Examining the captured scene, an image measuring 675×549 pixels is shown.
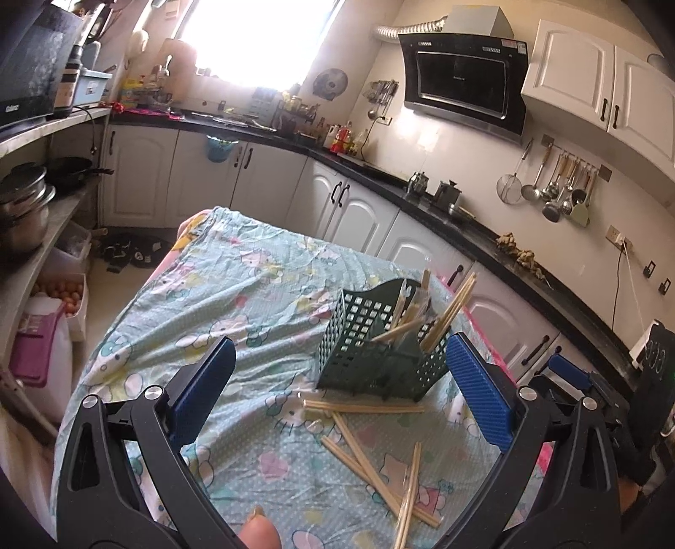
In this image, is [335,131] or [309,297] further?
[335,131]

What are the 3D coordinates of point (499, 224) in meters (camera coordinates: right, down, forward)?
(0.870, -0.239, 1.188)

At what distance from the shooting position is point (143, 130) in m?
0.902

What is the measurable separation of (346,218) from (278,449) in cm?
117.6

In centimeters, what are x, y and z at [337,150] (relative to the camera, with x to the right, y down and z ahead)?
(0.3, -87.0, 178.7)

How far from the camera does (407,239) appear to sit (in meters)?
1.022

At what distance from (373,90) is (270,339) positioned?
223.2 centimetres

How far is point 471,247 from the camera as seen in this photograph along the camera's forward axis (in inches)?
31.27

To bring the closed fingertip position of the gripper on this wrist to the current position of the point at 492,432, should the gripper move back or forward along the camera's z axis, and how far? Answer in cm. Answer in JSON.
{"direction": "back", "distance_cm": 6.7}

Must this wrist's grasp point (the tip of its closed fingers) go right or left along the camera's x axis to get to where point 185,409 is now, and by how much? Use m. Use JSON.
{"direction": "left", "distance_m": 0.047}

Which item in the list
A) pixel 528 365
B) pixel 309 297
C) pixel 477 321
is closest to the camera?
pixel 309 297

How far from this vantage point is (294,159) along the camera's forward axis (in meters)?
1.521

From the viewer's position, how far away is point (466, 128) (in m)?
1.286

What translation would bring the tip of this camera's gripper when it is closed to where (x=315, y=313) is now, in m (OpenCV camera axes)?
(-0.038, 0.044, 0.329)

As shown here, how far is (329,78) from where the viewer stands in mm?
1738

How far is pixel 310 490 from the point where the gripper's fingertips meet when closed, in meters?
0.209

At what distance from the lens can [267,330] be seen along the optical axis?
0.377 metres

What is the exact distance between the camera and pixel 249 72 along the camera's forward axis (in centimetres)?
145.8

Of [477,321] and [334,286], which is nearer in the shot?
[334,286]

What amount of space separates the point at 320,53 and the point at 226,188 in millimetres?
1401

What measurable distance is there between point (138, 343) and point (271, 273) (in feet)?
0.994

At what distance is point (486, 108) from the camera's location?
1.058 m

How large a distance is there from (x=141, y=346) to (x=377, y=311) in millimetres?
324

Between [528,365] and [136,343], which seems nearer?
[136,343]

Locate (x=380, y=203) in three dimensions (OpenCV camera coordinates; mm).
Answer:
(193, -294, 1134)

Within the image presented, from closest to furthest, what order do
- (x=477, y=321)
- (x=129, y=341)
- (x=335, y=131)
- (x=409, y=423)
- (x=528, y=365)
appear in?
(x=129, y=341) < (x=409, y=423) < (x=528, y=365) < (x=477, y=321) < (x=335, y=131)

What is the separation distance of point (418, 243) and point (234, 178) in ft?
3.585
